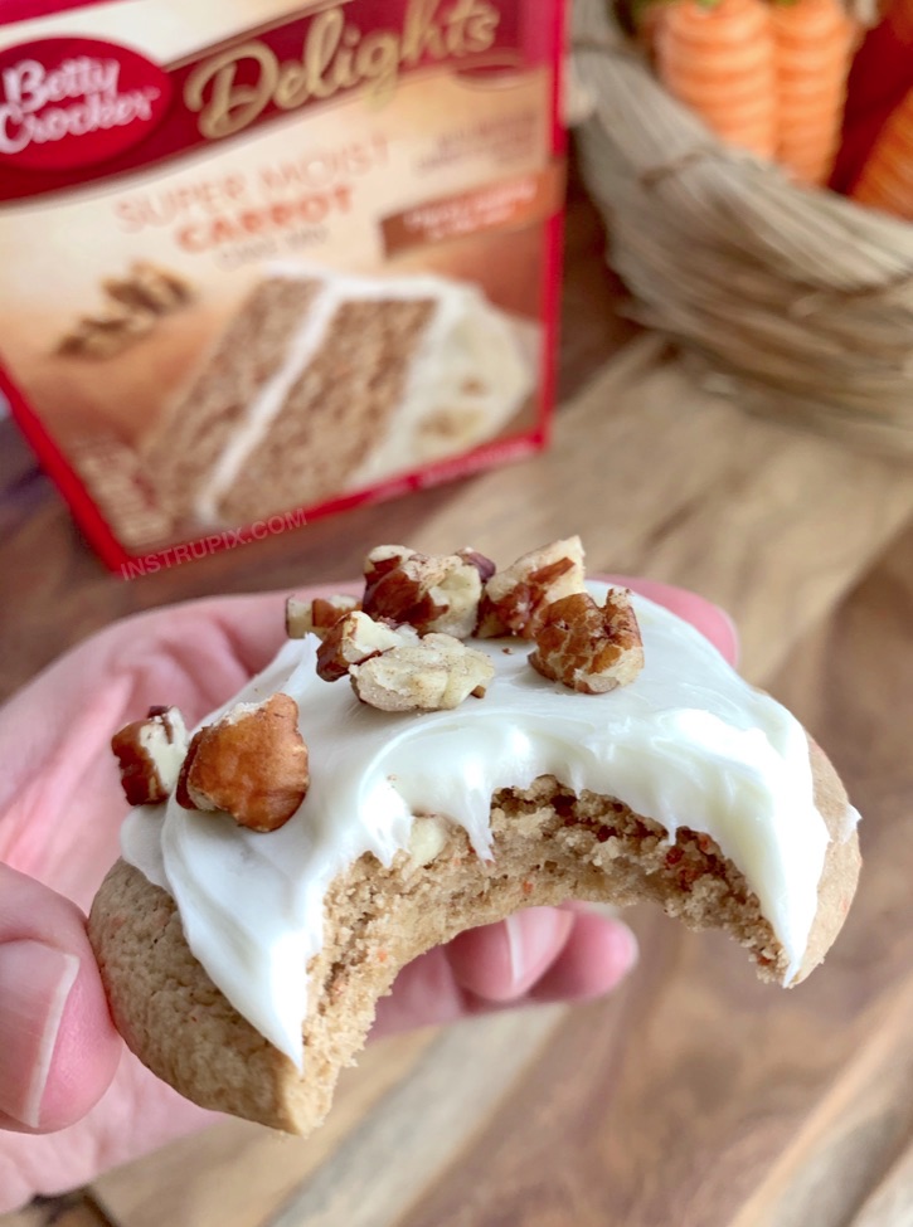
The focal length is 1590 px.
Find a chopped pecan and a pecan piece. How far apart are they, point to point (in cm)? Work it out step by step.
Chopped pecan: pixel (422, 675), depth ~ 15.8 cm
Pecan piece: pixel (248, 765), depth ~ 15.5 cm
Gap in the image plane ~ 1.9 cm
Depth gap = 15.8 - 15.5 = 0.3 cm
Total distance = sqrt(gap in the image plane**2 + depth gap**2) = sqrt(1.9**2 + 0.3**2) = 1.9 cm
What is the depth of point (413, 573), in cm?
17.1
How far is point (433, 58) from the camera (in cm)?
21.2
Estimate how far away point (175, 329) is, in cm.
23.2
